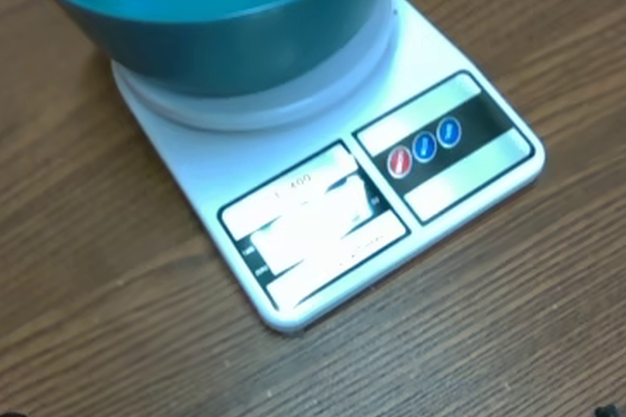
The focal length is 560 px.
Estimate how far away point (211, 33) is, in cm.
19.3
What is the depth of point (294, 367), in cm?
23.8
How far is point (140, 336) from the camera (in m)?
0.248
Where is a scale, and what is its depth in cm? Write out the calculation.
Pixel: (333, 168)
Opposite edges: (192, 206), (451, 41)
Size in pixels = √((451 − 192)² + (206 − 41)²) = 307 px
Real size ≈ 15.1 cm
Distance from the camera = focal length × real size ÷ size in pixels = 560 × 15.1 ÷ 307 = 27.5 cm
